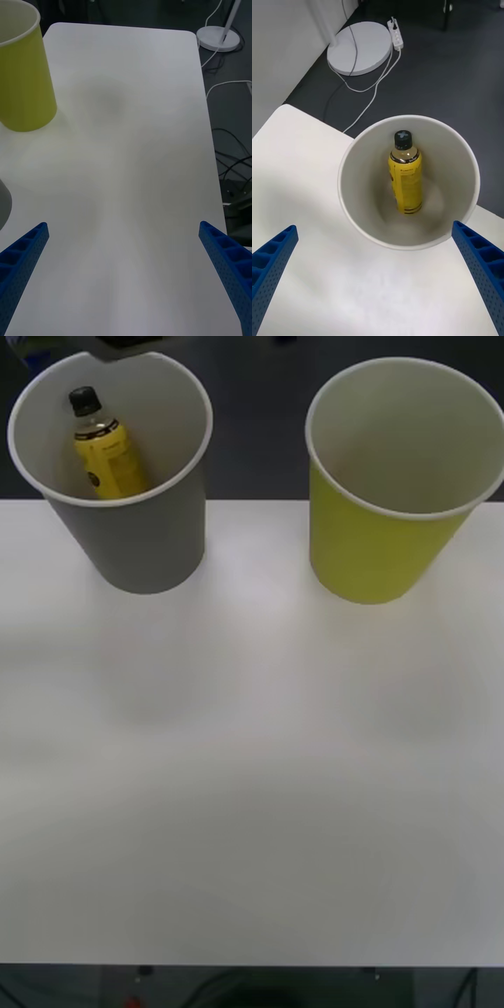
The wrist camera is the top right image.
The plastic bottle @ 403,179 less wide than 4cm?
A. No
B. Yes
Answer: A.
